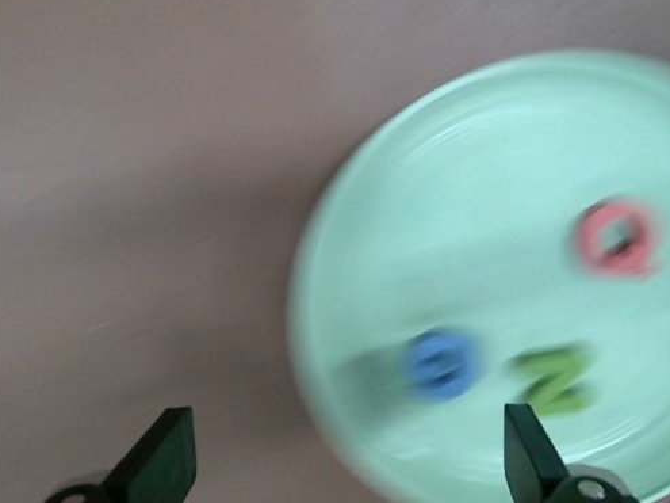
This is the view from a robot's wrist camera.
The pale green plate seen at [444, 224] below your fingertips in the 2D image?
No
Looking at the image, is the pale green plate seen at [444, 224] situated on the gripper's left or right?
Right
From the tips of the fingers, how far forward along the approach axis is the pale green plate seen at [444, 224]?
About 61 mm
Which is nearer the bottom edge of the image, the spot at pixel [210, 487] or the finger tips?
The spot at pixel [210, 487]
